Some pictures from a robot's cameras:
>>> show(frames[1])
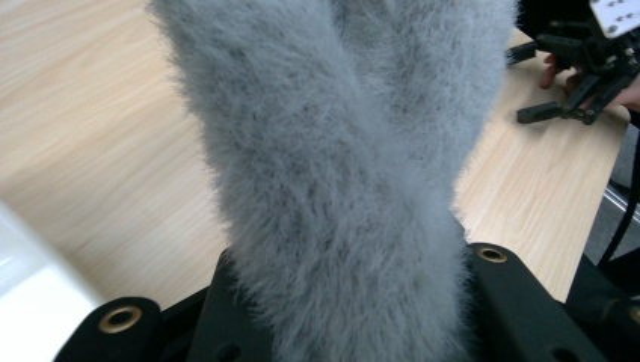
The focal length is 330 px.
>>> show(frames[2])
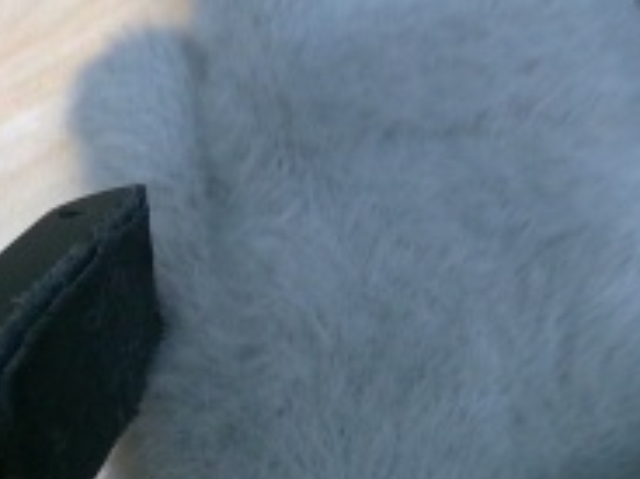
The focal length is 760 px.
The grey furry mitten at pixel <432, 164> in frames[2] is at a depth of 12 centimeters.
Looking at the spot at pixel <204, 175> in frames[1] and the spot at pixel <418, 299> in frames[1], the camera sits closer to the spot at pixel <418, 299> in frames[1].
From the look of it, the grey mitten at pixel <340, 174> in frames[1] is 6 centimeters from the camera.
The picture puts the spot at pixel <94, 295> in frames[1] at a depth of 23 centimeters.
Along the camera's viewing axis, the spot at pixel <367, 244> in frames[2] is 12 centimeters out.
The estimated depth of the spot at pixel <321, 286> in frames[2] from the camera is 11 centimeters.
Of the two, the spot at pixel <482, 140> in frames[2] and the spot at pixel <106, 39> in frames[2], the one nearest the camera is the spot at pixel <482, 140> in frames[2].
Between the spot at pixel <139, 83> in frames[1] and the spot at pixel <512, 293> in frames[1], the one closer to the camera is the spot at pixel <512, 293> in frames[1].
